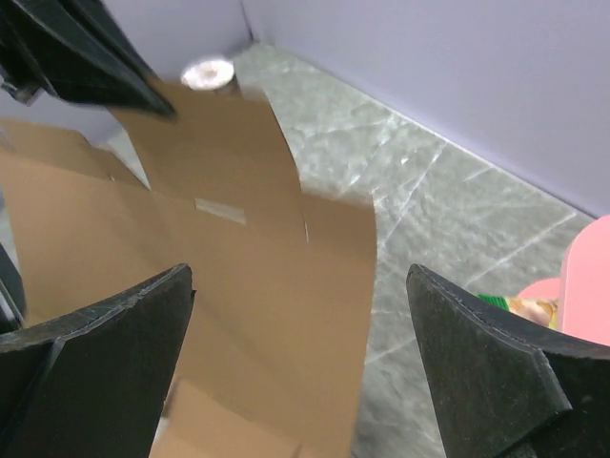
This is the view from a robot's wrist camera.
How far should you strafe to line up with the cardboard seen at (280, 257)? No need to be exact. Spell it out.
left by two centimetres
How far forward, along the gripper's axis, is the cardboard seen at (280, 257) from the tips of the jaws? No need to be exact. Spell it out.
ten centimetres
